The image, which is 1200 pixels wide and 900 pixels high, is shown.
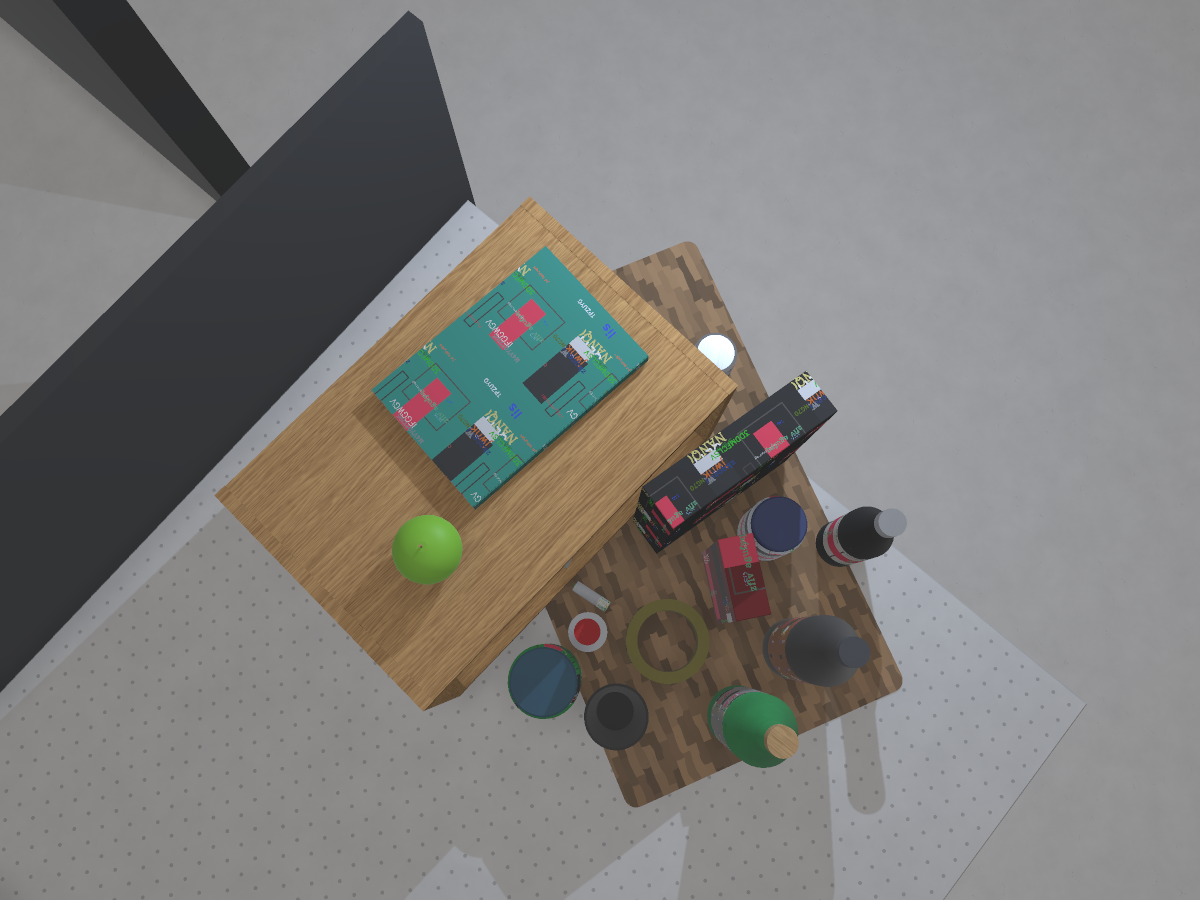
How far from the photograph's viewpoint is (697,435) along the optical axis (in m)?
1.242

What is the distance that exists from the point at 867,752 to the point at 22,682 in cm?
106.7

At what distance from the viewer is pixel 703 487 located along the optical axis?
95.4cm

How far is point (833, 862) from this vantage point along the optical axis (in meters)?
1.154

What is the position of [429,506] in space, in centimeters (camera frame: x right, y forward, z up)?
(-17.7, 98.3, -5.9)

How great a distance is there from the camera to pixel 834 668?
97.0 centimetres

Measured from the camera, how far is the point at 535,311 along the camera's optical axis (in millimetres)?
1007

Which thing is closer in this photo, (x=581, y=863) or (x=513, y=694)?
(x=513, y=694)

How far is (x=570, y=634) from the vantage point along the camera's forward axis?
110.1 centimetres

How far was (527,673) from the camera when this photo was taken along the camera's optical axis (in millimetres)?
1078

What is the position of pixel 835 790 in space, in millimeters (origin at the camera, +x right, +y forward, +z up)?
(291, 1170, -421)

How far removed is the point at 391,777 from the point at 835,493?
111.5 centimetres

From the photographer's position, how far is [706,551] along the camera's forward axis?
3.847ft

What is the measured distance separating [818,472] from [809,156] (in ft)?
2.325

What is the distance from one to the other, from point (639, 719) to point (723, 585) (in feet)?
0.660

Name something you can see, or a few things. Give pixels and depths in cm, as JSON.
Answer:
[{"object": "box", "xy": [731, 461], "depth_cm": 95.9}, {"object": "battery", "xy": [591, 596], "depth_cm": 120.1}]

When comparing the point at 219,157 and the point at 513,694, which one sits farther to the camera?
the point at 219,157
